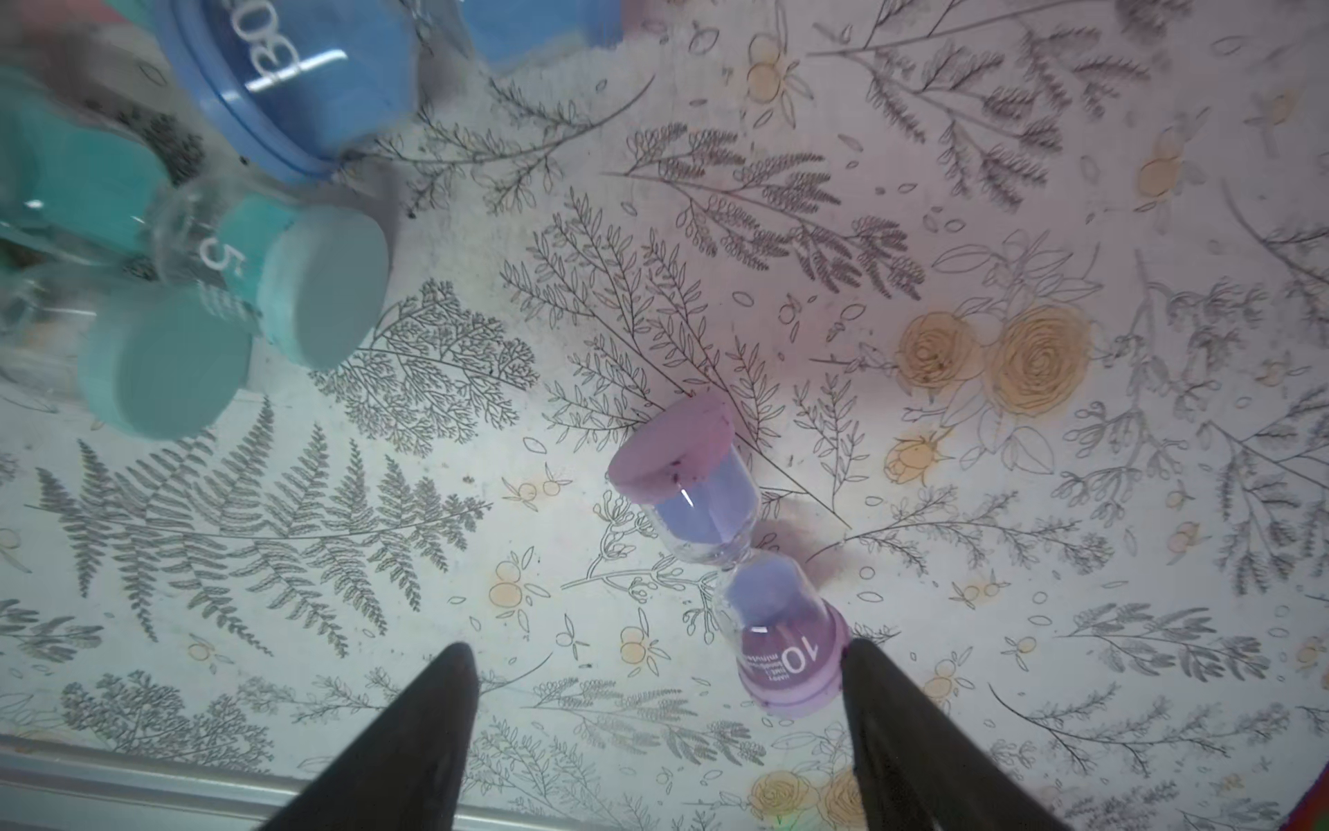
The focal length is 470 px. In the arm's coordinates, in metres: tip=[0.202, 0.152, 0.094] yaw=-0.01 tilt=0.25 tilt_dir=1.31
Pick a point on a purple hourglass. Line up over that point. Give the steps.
Purple hourglass: at (675, 469)
Where the gripper would land: (647, 524)
Gap right in the image ≈ 0.008 m
Gap up in the image ≈ 0.025 m
Image right, in the arm's axes = (cos(yaw), sin(yaw)) = (cos(-0.01), sin(-0.01)) = (1.000, -0.010)
Image up, in the arm's axes = (-sin(yaw), cos(yaw)) = (0.010, 1.000)
Move = gap right × image right + gap up × image up = 0.008 × (1.000, -0.010) + 0.025 × (0.010, 1.000) = (0.008, 0.025) m
New position = tip + move = (0.202, 0.152) + (0.008, 0.025) = (0.210, 0.177) m
Length of the move = √(0.008² + 0.025²) = 0.026 m
Lined up before the move (within 0.02 m)? 0.026 ≥ 0.02, so no
